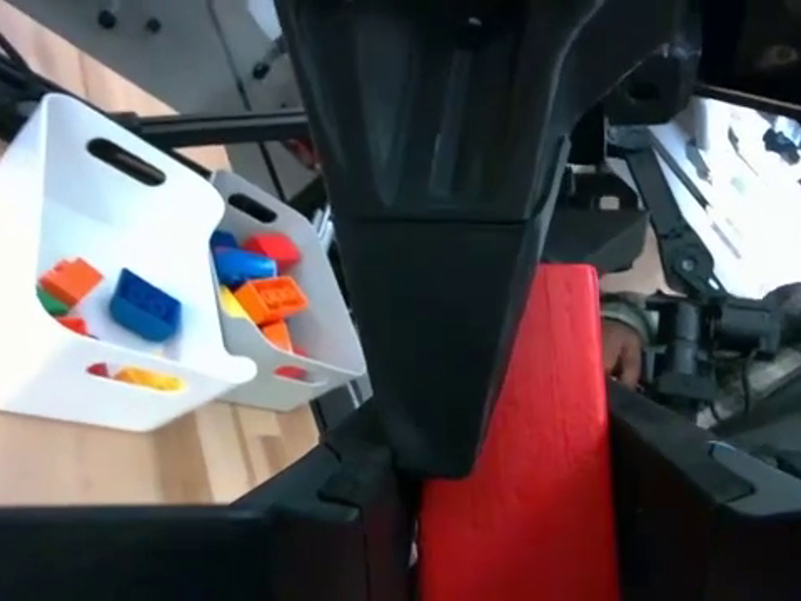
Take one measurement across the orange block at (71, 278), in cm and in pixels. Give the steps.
Real size: about 3.0 cm
Endpoints: (53, 295), (88, 264)
Size in pixels = sqrt((88 - 53)^2 + (295 - 264)^2) = 47 px
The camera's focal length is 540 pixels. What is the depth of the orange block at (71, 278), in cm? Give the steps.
Depth = focal length * real size / size in pixels = 540 * 3.0 / 47 = 34.5 cm
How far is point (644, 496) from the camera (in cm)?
7.4
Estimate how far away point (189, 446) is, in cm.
38.1
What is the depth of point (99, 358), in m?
0.274
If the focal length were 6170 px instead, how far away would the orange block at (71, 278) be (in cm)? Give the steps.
Depth = focal length * real size / size in pixels = 6170 * 3.0 / 47 = 393.8 cm
